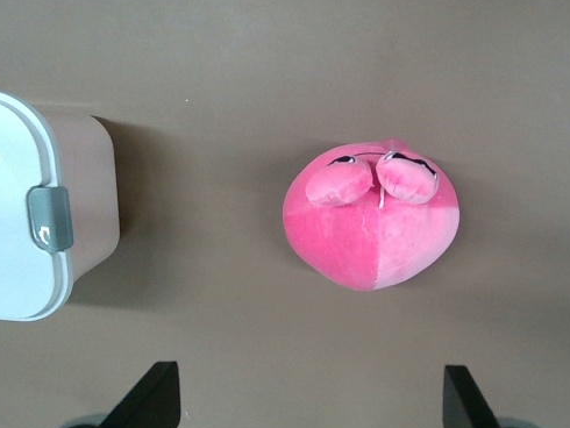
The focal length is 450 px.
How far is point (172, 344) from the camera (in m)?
0.63
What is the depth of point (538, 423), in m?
0.60
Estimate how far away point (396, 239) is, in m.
0.43
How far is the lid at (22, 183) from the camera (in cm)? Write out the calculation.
True size ≈ 22.4 cm
Edges: (22, 101), (22, 320)
Size in pixels = 320 − 101 = 219 px
Distance = focal length × true size ÷ size in pixels = 450 × 22.4 ÷ 219 = 46.0 cm
